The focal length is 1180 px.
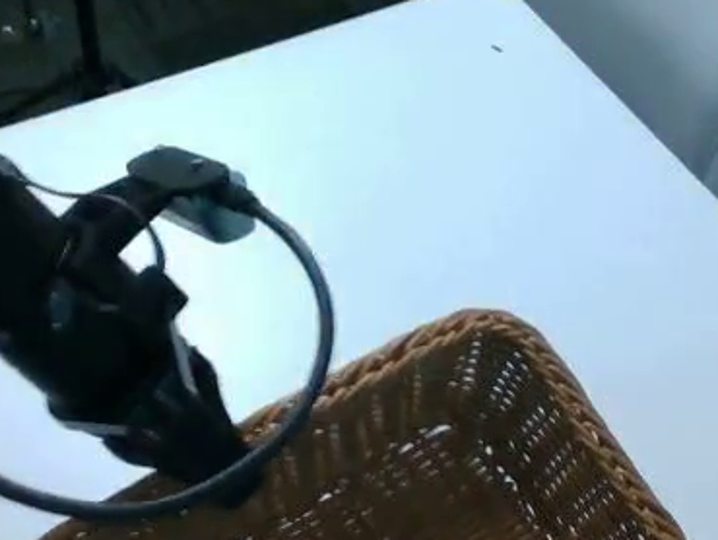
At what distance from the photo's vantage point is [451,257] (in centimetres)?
81.8

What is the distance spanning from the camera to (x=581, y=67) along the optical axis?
960 millimetres

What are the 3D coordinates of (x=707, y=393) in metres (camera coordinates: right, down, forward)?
(0.224, 0.080, 0.765)

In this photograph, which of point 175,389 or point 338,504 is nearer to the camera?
point 175,389

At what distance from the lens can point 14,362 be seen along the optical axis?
1.463ft

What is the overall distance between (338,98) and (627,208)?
0.233 metres

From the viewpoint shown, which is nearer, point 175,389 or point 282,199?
point 175,389

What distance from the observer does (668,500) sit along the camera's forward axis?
0.711 metres

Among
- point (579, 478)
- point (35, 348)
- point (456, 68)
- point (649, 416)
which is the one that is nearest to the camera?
point (35, 348)

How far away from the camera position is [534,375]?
2.066 ft

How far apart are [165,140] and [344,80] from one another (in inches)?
5.96

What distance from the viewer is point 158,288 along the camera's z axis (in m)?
0.466

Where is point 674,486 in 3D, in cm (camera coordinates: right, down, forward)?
(19.1, 13.2, 71.8)

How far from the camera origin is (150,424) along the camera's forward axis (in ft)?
1.501

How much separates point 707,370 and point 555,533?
0.608ft

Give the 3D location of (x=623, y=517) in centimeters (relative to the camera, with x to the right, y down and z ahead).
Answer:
(13.4, 12.6, 60.0)

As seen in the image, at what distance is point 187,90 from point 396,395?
0.363 metres

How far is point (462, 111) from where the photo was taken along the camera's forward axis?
35.97 inches

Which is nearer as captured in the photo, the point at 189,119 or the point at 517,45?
the point at 189,119

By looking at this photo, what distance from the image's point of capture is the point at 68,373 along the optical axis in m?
0.448

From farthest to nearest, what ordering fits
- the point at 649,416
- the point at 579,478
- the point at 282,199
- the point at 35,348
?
the point at 282,199 → the point at 649,416 → the point at 579,478 → the point at 35,348

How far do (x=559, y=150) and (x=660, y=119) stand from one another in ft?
0.454

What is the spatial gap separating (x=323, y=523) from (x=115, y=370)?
0.240 metres
